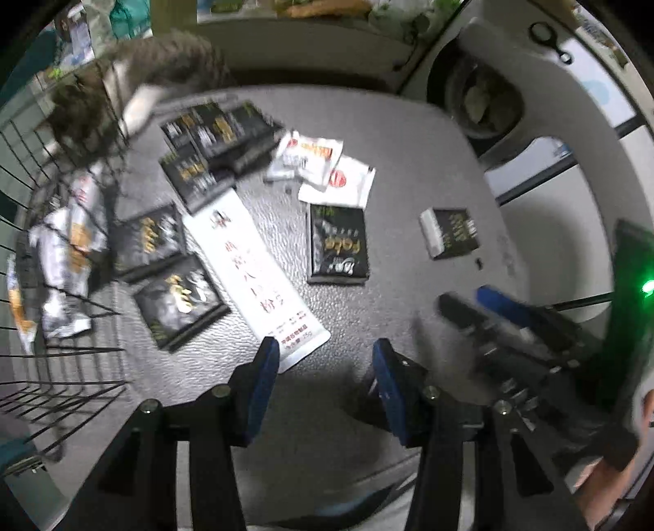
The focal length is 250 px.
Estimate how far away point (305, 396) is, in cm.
18.0
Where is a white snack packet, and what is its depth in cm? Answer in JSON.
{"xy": [223, 229], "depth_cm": 19.3}
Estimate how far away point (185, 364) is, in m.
0.163
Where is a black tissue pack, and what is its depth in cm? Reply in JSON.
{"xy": [180, 301], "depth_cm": 15.5}
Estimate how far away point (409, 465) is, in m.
0.185
